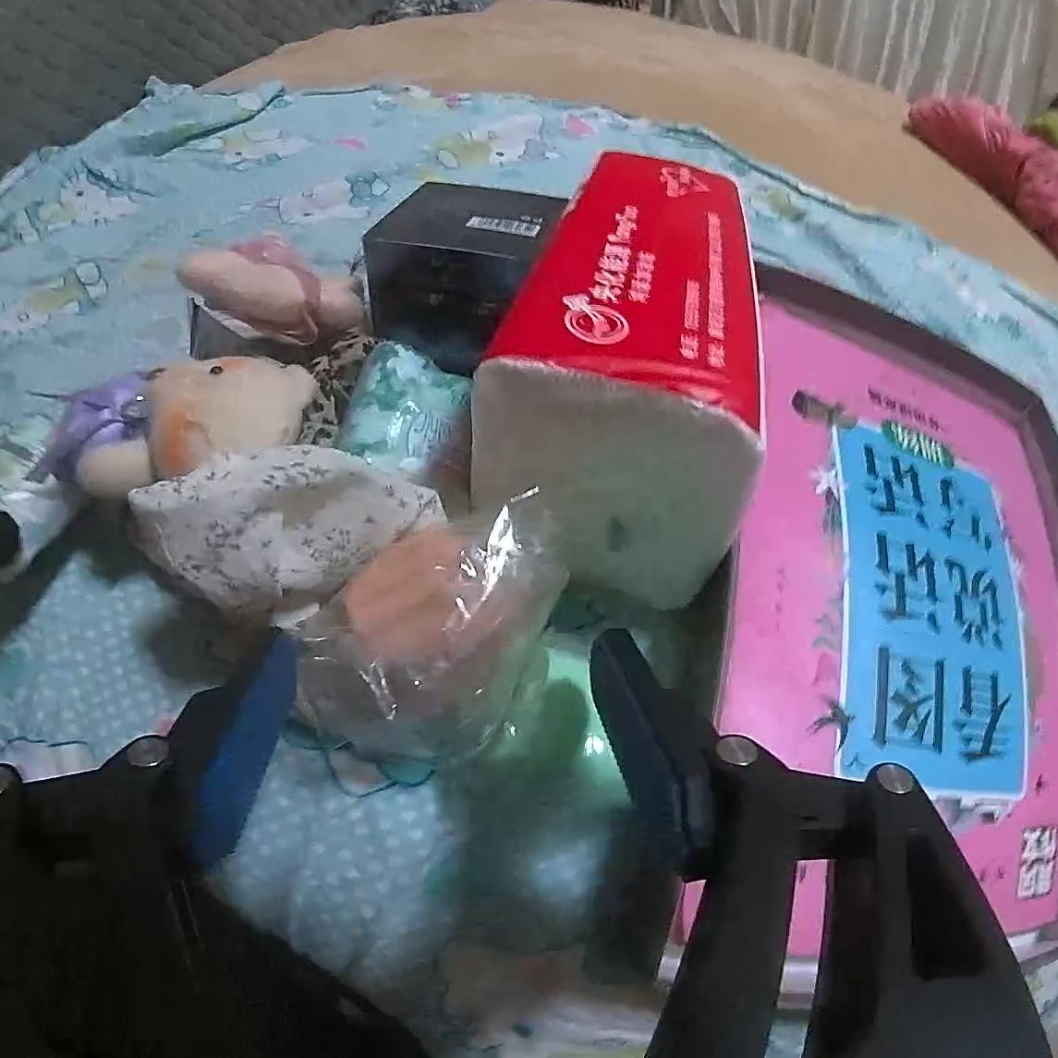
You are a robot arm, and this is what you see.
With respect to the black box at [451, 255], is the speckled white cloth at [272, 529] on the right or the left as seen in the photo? Left
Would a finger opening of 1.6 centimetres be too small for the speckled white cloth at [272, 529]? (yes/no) Yes
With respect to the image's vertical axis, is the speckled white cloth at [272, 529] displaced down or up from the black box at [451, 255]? Down
